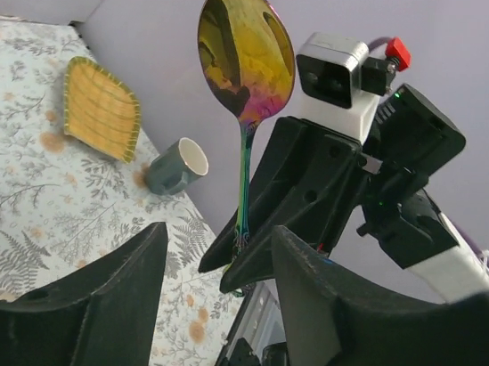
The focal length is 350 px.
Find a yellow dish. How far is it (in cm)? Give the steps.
Location: (101, 109)
Endpoints: (64, 89), (139, 128)
Size in pixels = √((139 - 64)² + (128 - 89)²) = 85 px
Actual size ≈ 16.1 cm
Distance = focal length · actual size / size in pixels = 350 · 16.1 / 85 = 66.3 cm
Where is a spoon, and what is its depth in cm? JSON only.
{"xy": [244, 44], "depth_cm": 14.3}
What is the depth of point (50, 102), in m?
0.597
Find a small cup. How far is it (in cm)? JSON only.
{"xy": [183, 164], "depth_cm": 63.0}
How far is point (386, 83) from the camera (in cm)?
22.0
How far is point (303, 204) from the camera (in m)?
0.226
